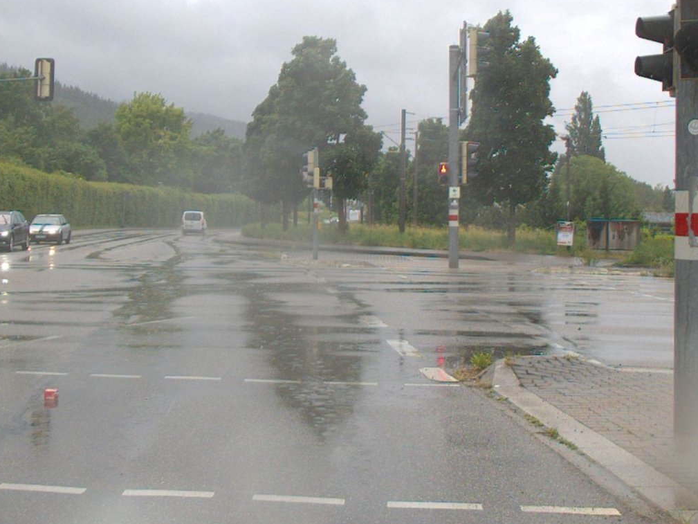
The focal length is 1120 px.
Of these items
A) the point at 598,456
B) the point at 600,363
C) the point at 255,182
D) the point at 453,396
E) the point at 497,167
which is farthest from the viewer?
the point at 255,182

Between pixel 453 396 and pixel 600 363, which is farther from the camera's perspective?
pixel 600 363

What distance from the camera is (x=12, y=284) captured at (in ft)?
69.5

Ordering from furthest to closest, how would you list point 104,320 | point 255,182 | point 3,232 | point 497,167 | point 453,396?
1. point 255,182
2. point 497,167
3. point 3,232
4. point 104,320
5. point 453,396

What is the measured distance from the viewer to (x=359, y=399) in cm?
902

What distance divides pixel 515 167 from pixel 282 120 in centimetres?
1184

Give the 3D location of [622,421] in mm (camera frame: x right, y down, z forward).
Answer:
(1936, 1077, 8240)

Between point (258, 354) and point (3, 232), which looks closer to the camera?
point (258, 354)

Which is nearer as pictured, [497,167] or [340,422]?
[340,422]

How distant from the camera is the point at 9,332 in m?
13.2

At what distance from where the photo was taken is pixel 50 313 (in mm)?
15490

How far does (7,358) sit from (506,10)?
1466 inches

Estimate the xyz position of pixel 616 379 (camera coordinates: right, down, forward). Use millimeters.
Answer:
(2370, 993, 10284)

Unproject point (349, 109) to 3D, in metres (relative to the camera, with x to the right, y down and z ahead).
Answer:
(-0.01, -6.81, 52.49)

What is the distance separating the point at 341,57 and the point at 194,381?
146ft

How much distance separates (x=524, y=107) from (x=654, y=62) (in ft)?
127

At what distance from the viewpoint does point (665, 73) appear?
317 inches

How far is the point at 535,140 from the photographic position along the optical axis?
4616 cm

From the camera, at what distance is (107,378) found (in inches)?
387

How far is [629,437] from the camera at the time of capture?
25.4 ft

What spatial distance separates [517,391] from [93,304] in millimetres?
9036

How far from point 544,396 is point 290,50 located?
46814mm

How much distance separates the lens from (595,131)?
799 cm
